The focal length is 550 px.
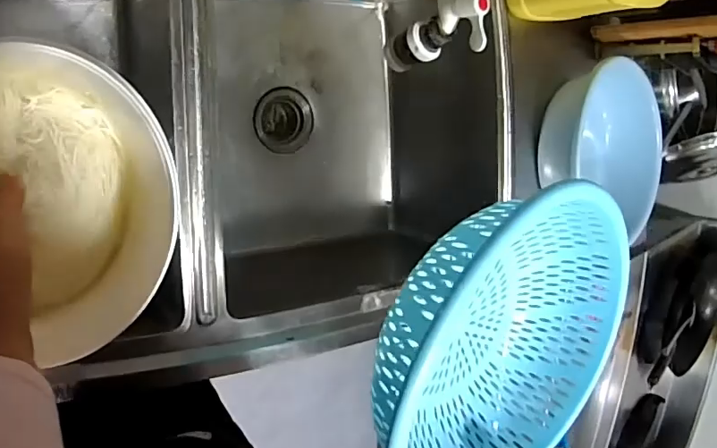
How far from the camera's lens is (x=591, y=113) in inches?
38.39

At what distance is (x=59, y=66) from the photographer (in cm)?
54.0

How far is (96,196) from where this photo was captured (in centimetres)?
57.1

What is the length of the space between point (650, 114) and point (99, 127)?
36.78 inches

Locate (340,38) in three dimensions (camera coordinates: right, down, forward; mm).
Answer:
(-25, -338, 971)

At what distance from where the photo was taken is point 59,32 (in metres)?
0.677

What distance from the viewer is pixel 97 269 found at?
0.574 meters

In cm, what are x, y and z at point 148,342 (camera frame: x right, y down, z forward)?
(-23.1, 14.0, 58.3)

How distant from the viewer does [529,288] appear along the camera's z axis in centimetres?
56.2

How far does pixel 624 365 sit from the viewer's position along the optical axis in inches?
51.32

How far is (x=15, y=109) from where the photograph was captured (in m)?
0.516

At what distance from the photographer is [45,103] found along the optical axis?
0.542 m

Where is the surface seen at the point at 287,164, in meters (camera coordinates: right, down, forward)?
(-0.126, -0.105, 0.964)
